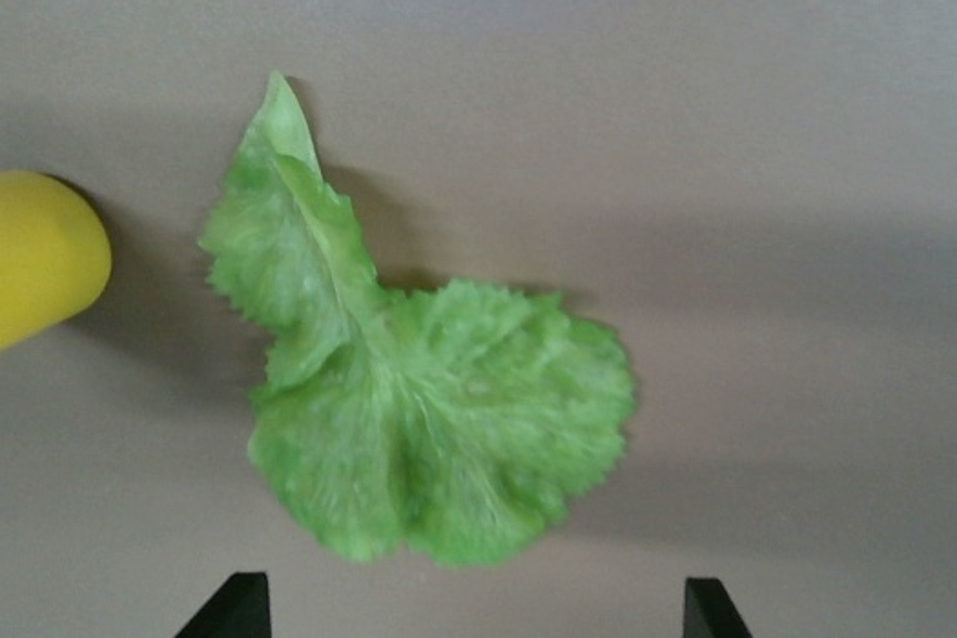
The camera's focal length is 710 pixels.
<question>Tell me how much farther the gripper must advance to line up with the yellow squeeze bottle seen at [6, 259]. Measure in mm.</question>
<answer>Looks like 28 millimetres.</answer>
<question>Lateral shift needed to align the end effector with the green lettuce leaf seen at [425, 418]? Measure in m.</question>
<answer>It's 0.023 metres left.</answer>
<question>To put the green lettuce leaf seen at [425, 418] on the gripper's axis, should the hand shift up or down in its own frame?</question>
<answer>Shift up.</answer>
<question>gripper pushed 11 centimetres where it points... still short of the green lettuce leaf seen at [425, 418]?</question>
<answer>No</answer>
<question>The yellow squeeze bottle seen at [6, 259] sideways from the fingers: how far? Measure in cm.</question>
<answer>Maybe 12.5 centimetres left.</answer>
